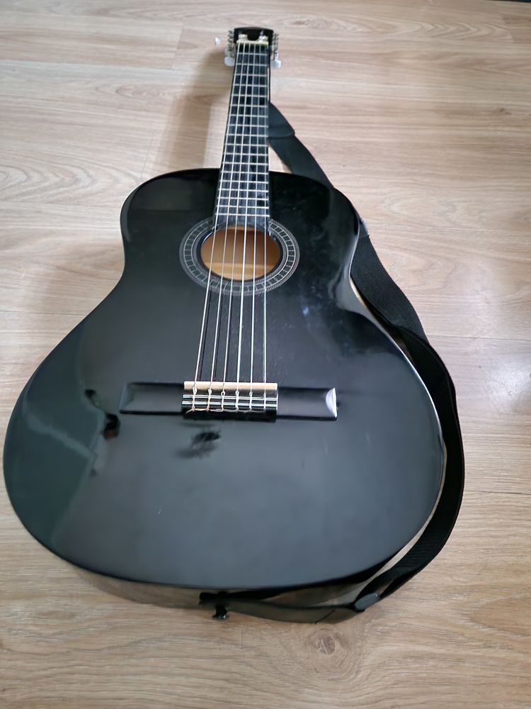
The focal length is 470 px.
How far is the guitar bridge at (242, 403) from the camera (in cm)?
40.6
